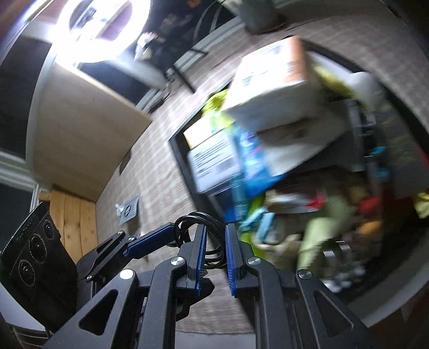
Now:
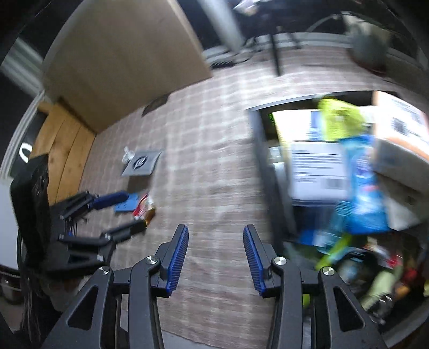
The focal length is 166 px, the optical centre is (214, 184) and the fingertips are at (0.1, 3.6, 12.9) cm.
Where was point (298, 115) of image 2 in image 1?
[201, 122]
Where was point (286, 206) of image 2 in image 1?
[210, 198]
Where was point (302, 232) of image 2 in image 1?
[227, 213]
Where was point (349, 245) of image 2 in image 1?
[258, 207]
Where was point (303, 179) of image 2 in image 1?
[202, 174]
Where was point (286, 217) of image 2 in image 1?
[215, 207]
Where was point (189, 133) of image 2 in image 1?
[150, 174]
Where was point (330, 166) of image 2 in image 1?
[221, 152]
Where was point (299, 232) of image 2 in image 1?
[226, 214]
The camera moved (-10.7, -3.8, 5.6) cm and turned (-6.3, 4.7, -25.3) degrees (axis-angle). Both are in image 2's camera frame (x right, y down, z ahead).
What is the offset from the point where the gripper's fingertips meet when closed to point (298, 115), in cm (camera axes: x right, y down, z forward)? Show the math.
Match in image 1: (201, 122)
Lens distortion: too large to triangulate
Estimated depth ~ 19.2 cm
Right of the camera ~ 11.4 cm
Down from the camera ~ -9.6 cm
Offset = (right, down, depth) - fingertips = (11.4, -9.6, 19.2) - (0.1, 3.6, 12.9) = (11.3, -13.2, 6.3) cm
Is that point where the fingertips would close? no
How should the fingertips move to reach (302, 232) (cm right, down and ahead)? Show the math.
Match in image 1: (227, 213)
Lens distortion: too large to triangulate
Estimated depth ~ 15.0 cm
Right of the camera ~ 9.2 cm
Down from the camera ~ 5.0 cm
Offset = (right, down, depth) - fingertips = (9.2, 5.0, 15.0) - (0.1, 3.6, 12.9) = (9.1, 1.4, 2.1) cm
Is that point where the fingertips would close? no
